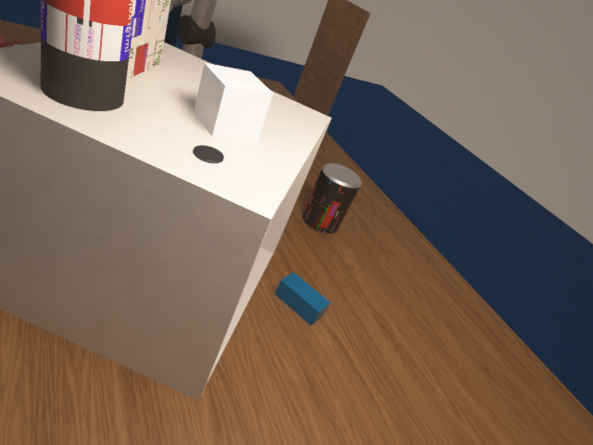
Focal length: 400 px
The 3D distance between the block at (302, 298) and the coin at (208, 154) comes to 11 in.
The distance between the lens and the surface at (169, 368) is 15 in.
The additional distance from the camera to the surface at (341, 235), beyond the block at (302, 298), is 8 in.
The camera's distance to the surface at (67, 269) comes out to 14 in.
